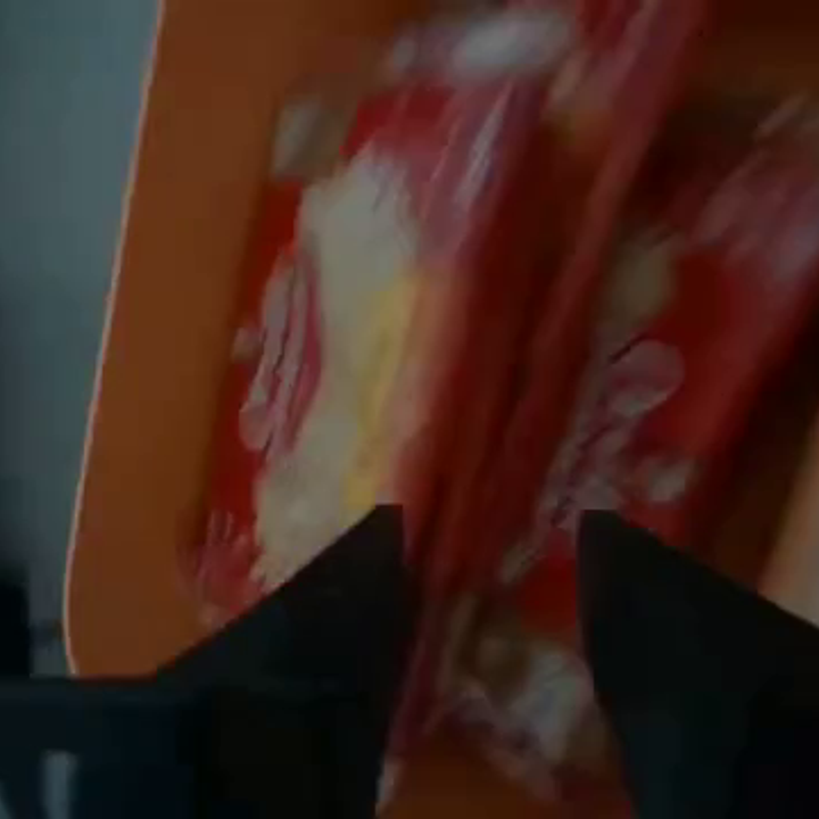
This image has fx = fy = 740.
Query: How far is the orange plastic tub seen at <135, 410> beyond where the jaws currently end, along the gripper axis in millimetres? Roughly is fine.
Result: Around 105 mm
Query: How close are the fingertips to the red foil bags seen at <476, 342>, distance-wise in millimetres? Roughly is fine.
Result: Around 57 mm
Query: How much lateral travel brings the tool tip in line with the orange plastic tub seen at <135, 410> in millimetres? Roughly is fine.
Result: Left: 98 mm
